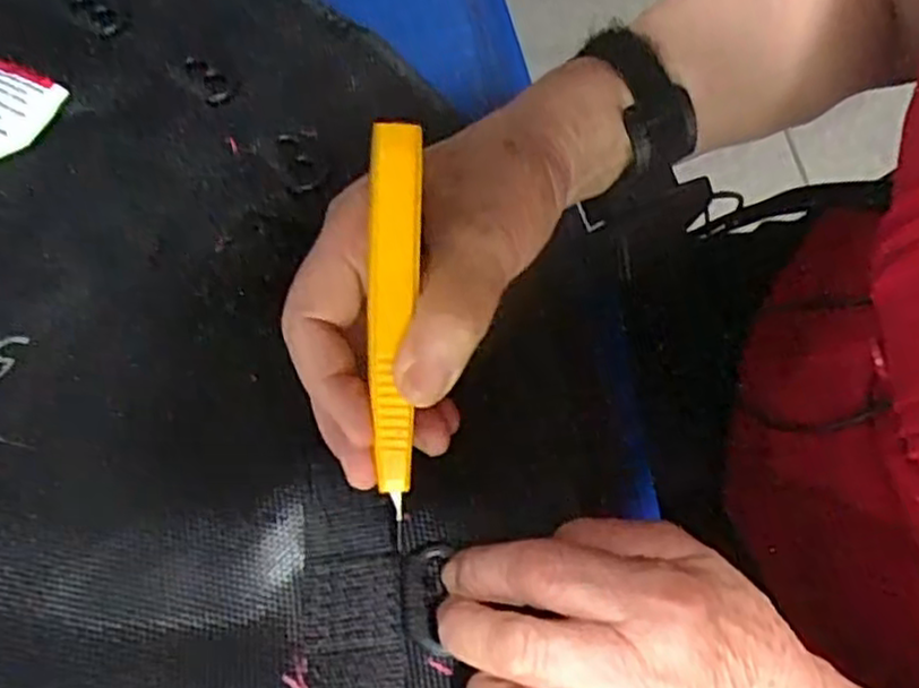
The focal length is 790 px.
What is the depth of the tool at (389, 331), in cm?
26.9
